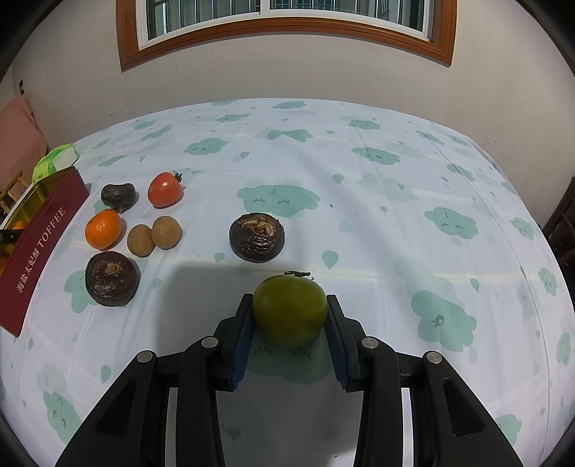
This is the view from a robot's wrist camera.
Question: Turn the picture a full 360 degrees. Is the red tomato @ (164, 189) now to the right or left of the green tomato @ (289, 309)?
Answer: left

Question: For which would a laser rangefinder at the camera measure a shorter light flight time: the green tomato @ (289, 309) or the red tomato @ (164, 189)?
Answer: the green tomato

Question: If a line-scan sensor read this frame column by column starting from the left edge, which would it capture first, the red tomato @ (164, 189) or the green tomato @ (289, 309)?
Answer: the red tomato

